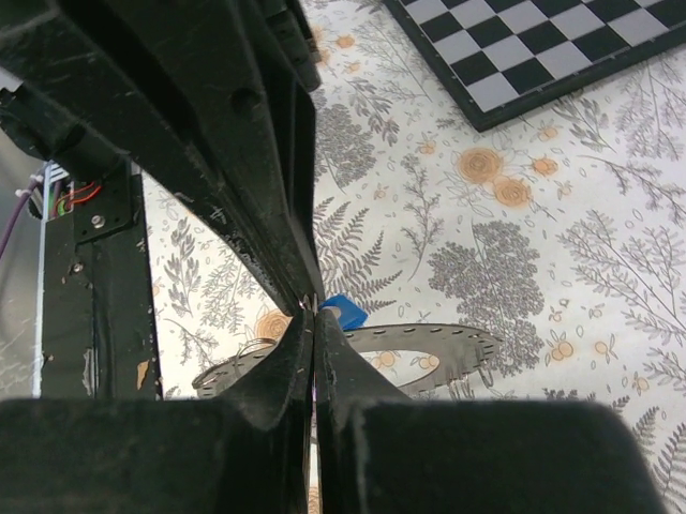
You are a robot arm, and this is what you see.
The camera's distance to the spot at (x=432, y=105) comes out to 48 cm.
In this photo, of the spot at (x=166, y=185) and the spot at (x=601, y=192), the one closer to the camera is the spot at (x=166, y=185).
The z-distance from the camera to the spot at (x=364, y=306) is 40 cm.
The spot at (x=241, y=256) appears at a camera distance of 15 cm.
